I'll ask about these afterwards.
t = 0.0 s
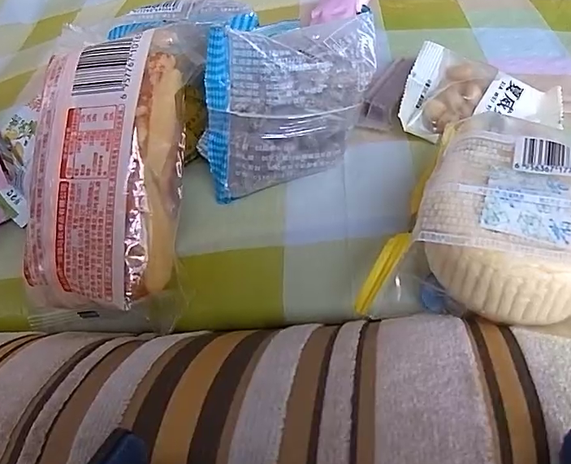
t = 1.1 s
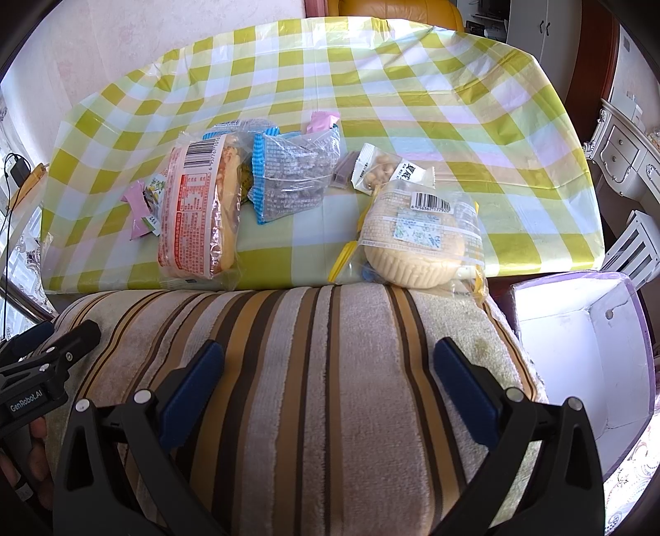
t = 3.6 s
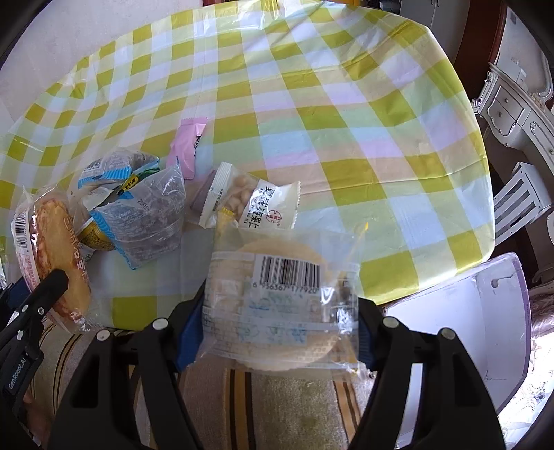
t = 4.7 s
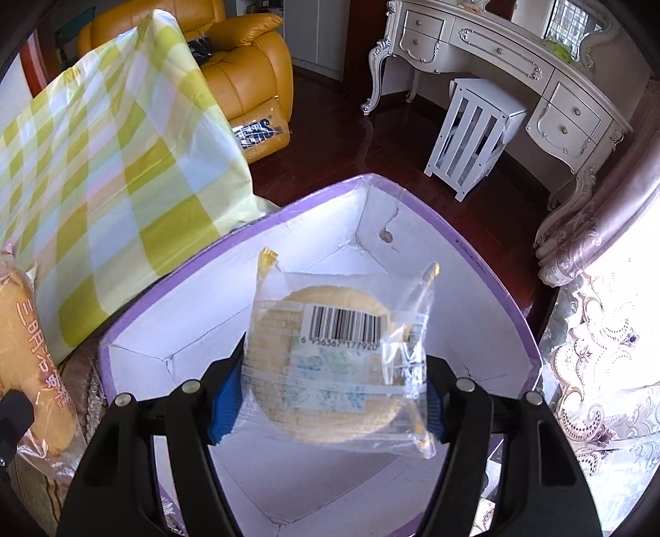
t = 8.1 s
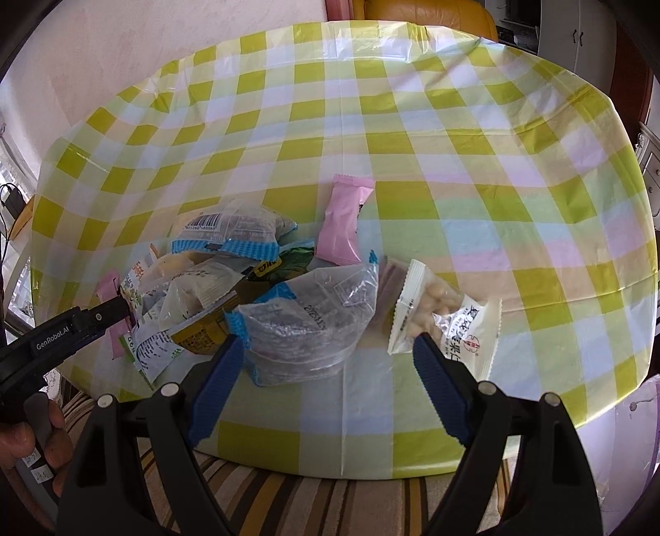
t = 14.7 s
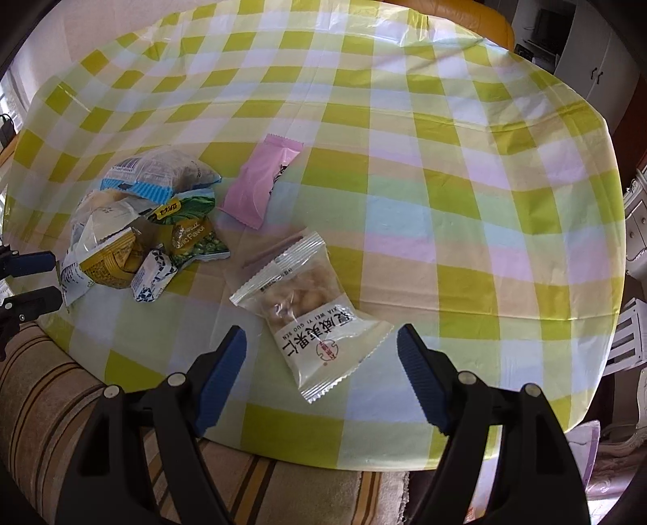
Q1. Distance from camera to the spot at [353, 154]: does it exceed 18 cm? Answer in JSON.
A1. {"value": true}

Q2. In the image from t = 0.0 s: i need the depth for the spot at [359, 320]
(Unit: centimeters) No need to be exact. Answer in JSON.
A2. {"value_cm": 17}

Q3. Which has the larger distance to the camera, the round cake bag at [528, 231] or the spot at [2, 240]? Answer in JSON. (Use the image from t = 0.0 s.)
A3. {"value": "spot at [2, 240]"}

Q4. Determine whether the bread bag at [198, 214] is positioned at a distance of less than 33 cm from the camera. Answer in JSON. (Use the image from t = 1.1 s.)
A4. {"value": true}

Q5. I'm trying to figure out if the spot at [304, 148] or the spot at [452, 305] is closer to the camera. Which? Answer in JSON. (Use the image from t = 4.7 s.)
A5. {"value": "spot at [452, 305]"}

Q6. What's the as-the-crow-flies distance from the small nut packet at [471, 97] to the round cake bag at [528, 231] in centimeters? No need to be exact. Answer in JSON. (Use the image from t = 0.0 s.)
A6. {"value_cm": 10}

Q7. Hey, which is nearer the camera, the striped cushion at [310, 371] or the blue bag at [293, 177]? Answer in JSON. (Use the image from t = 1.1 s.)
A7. {"value": "striped cushion"}

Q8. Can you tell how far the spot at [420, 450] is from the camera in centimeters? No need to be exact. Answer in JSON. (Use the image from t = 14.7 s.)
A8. {"value_cm": 11}

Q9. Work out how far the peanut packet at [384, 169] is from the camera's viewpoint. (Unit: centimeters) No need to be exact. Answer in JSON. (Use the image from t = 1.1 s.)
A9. {"value_cm": 22}

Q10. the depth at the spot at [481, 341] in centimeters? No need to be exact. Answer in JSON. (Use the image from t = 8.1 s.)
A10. {"value_cm": 14}

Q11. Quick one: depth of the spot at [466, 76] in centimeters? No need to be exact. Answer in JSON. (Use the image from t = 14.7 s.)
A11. {"value_cm": 27}

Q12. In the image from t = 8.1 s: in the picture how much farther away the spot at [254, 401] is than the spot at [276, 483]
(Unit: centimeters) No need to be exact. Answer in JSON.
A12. {"value_cm": 3}

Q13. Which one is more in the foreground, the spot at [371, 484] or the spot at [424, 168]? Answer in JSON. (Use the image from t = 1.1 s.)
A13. {"value": "spot at [371, 484]"}

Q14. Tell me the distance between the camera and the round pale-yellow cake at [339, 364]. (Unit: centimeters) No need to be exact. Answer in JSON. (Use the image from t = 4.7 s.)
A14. {"value_cm": 8}

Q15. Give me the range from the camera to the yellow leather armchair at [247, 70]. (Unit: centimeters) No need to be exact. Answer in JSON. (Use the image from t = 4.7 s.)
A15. {"value_cm": 68}

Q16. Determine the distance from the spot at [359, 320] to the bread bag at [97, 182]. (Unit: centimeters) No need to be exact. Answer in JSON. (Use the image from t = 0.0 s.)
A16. {"value_cm": 10}

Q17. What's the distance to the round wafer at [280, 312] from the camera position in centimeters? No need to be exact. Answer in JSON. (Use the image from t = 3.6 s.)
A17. {"value_cm": 8}

